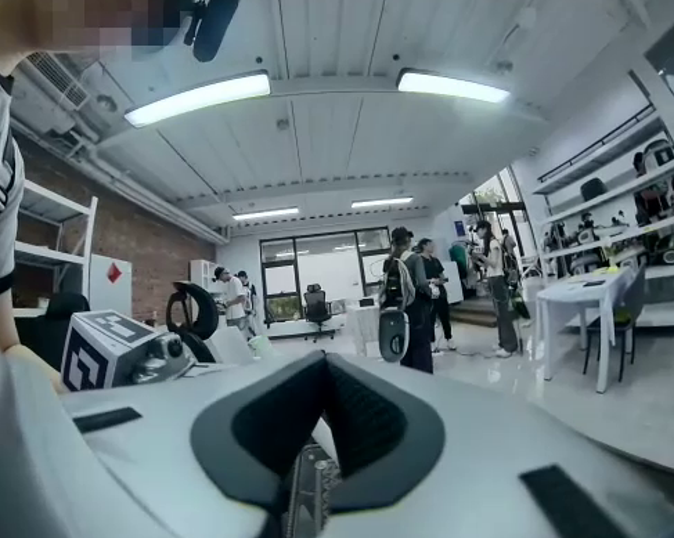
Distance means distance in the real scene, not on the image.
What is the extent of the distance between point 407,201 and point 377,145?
4.667 feet

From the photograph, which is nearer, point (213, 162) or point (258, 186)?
point (213, 162)

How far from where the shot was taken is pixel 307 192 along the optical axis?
9.969 ft

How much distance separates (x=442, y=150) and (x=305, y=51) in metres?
2.16

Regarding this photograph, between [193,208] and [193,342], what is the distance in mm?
3347

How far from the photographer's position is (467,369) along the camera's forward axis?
5.831ft

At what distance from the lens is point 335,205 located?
3.72m

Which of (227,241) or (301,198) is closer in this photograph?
(301,198)

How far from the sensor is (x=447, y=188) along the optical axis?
328.0 cm

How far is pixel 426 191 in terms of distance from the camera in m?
3.37

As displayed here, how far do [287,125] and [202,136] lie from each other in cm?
94.2

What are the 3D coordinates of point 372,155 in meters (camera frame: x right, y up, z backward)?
(0.491, 1.486, -2.490)

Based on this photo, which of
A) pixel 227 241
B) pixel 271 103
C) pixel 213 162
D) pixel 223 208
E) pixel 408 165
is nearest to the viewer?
pixel 271 103

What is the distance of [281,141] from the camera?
6.770 ft

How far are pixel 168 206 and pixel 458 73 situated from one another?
12.740 feet

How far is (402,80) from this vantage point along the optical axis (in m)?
1.10

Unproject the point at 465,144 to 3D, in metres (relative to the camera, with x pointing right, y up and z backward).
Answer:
(1.760, 1.621, -2.269)

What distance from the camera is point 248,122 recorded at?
5.540 feet

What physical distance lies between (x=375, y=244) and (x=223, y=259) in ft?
10.03

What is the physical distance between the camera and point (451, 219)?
3.85 meters

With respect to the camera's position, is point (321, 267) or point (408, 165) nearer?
point (408, 165)

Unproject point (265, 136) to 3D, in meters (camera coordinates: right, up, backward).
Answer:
(-0.785, 1.447, -1.930)

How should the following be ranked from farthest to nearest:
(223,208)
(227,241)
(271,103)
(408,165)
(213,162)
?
(227,241), (223,208), (408,165), (213,162), (271,103)
